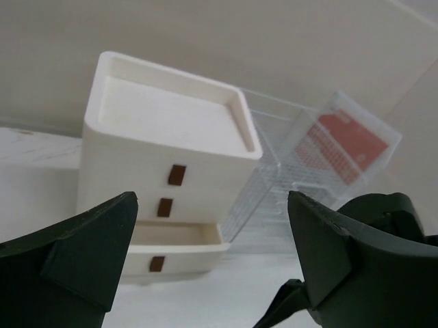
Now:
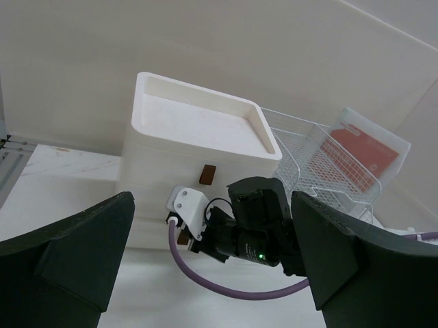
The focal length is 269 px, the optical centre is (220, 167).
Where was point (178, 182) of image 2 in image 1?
[143, 183]
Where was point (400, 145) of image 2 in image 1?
[390, 136]
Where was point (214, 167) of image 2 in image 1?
[184, 167]
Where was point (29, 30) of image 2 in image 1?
out of view
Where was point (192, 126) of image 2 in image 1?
[162, 118]
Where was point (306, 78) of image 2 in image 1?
[296, 57]
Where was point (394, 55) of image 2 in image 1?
[393, 34]
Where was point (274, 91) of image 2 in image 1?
[260, 72]
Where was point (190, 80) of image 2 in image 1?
[167, 58]
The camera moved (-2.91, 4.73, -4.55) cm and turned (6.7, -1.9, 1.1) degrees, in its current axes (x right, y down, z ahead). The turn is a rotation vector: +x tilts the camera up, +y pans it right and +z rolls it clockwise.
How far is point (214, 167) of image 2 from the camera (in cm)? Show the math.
Same point in image 1: (184, 167)
Lens distortion: small
Corrected for the turn = (184, 167) rotated by (-6.7, 1.9, -1.1) degrees = (193, 199)
Shift in y = 199 - 167 = 32 px
Pixels from centre = 199 - 167 = 32 px
Depth = (focal length · move down - pixels from centre · move ahead) / shift = (269 · 4.73 - 32 · (-4.55)) / 32 = (1272.37 - (-145.6)) / 32 = 1417.97 / 32 = 44.3 cm
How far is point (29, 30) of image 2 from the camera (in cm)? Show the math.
Same point in image 1: out of view, so can't triangulate
Depth ≈ 55.3 cm
